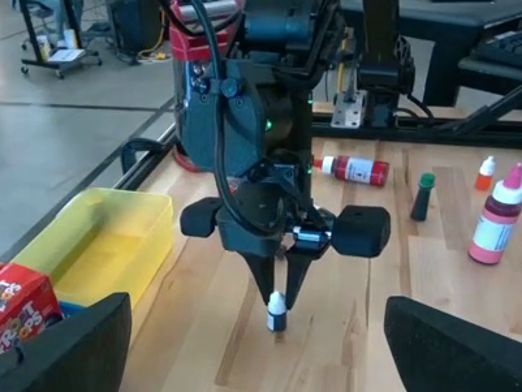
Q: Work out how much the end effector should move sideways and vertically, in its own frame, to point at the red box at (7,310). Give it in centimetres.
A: Left 16.6 cm / down 9.7 cm
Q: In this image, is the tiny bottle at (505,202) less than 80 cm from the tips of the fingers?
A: Yes
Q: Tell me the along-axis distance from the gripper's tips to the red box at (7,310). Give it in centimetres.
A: 17.1 cm
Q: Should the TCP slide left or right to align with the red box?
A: Left
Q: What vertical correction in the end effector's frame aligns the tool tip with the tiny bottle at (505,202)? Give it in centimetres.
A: Down 4.4 cm
